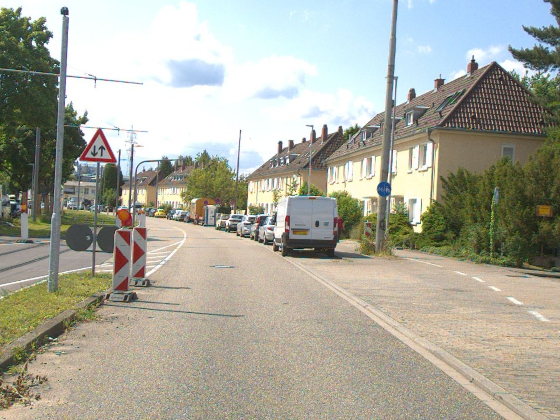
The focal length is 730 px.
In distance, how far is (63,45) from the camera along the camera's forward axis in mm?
12334

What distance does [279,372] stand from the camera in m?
7.26

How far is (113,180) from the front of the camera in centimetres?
1277

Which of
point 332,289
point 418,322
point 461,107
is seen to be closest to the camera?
point 418,322

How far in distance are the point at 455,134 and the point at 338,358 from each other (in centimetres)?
3260

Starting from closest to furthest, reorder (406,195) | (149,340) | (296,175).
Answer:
(149,340)
(406,195)
(296,175)

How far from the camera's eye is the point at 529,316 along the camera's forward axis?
12.0 m

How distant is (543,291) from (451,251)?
568 inches

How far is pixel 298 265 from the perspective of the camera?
22881mm

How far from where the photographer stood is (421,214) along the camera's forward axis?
118 feet

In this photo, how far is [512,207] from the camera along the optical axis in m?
28.8

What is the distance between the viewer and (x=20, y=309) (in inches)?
397

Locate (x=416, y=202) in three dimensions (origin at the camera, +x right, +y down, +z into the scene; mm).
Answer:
(7741, -416, 41751)

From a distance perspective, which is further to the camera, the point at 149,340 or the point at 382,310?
the point at 382,310

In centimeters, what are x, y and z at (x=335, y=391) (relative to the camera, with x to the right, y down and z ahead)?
(49, 153, 647)

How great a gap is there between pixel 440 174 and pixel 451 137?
198 centimetres

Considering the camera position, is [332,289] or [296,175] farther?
[296,175]

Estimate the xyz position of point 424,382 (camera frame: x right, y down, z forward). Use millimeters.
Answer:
(1359, 1545, 6887)

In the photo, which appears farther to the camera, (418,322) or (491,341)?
(418,322)

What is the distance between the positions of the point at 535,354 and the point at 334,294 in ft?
21.5

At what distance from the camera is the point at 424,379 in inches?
274

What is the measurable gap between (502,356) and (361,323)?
8.88 ft

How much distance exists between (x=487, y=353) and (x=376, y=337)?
4.91 ft
